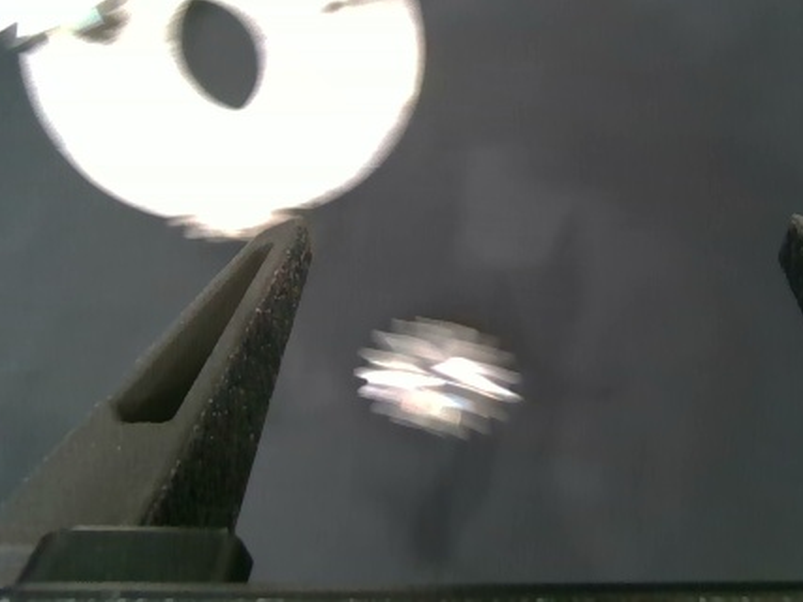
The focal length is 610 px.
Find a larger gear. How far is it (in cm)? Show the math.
Location: (331, 104)
Edges: (25, 81), (420, 81)
Apparent size = 420 - 25 = 395 px
Real size ~ 15.2 cm
Distance from the camera = focal length * real size / apparent size = 610 * 15.2 / 395 = 23.5 cm
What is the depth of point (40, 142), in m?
0.240
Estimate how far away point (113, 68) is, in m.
0.235
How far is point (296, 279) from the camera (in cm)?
11.5
